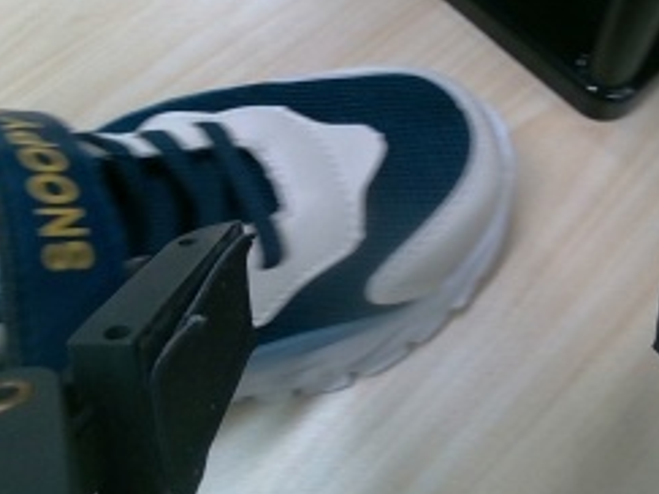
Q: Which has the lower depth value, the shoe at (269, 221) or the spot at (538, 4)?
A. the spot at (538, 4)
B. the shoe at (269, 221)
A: B
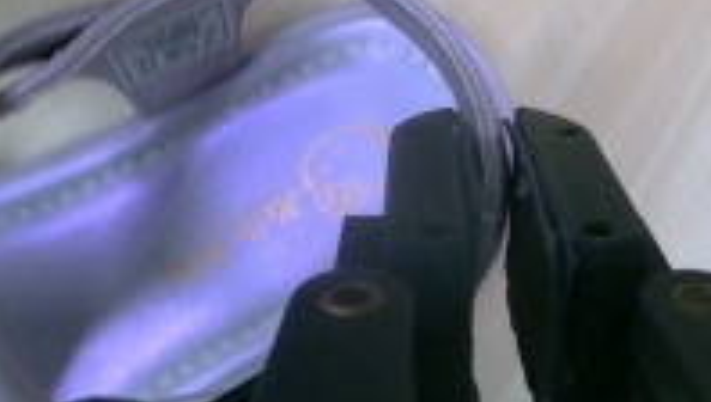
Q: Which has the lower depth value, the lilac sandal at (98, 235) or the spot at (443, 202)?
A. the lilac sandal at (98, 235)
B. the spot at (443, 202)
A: B
